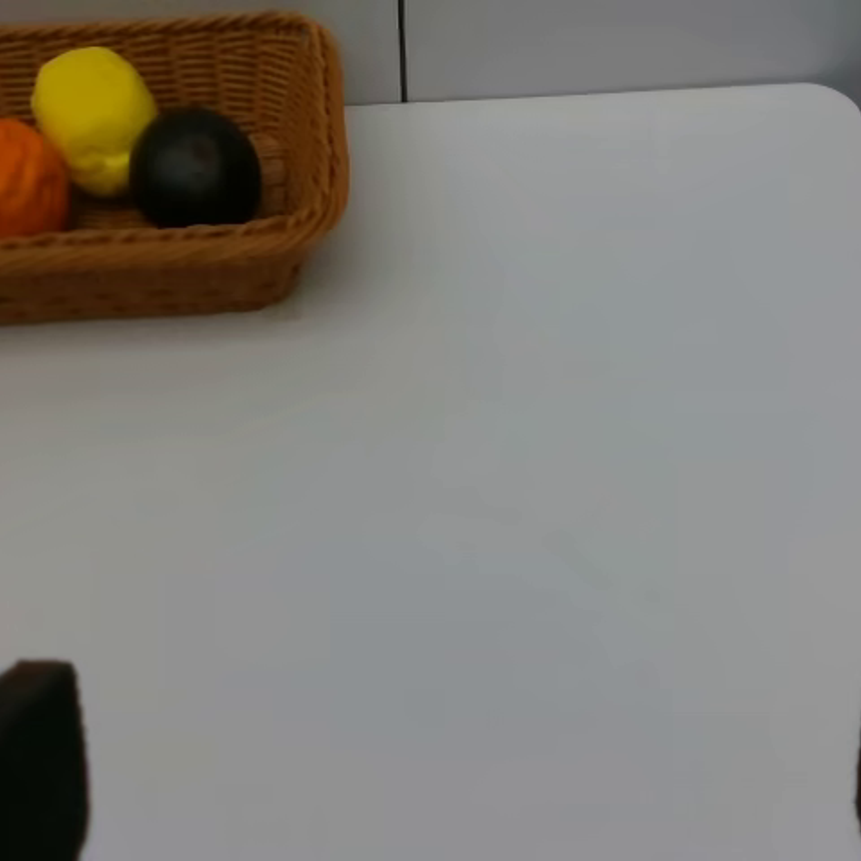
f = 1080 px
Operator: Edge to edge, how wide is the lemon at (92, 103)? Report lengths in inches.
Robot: Close to 2.1 inches.
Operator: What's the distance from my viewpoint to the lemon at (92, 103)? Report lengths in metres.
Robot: I'd say 0.531 metres.
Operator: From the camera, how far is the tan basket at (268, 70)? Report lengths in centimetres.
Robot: Close to 60.1 centimetres.
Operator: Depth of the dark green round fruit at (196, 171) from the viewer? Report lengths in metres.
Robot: The dark green round fruit at (196, 171) sits about 0.511 metres away.
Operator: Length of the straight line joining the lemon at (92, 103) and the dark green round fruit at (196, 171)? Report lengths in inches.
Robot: About 2.7 inches apart.
